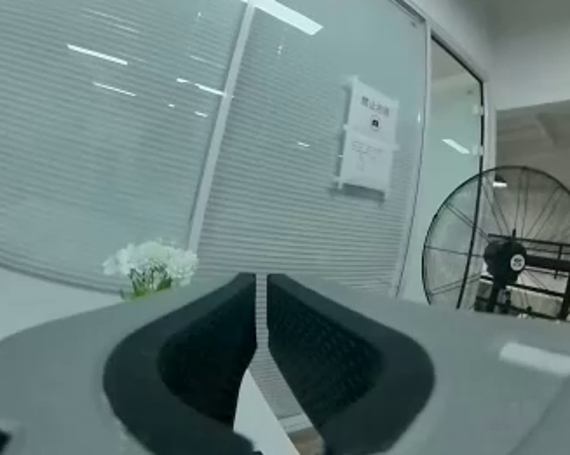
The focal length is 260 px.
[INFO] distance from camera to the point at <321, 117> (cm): 96.8
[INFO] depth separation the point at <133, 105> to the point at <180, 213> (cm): 15.2
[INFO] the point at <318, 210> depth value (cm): 105.0
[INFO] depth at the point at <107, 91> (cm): 59.9
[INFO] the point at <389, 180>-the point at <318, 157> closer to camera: point at <318, 157>
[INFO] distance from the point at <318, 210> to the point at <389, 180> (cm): 42.6
